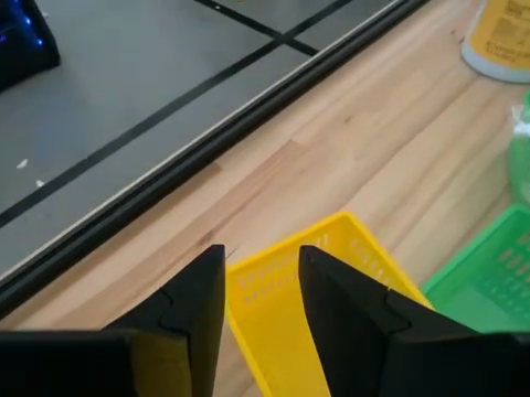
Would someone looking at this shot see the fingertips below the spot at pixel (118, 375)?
no
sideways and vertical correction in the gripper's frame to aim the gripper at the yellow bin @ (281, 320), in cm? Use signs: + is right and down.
[+2.7, +12.3]
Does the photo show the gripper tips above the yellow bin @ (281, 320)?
yes
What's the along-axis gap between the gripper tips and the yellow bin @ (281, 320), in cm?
12.9
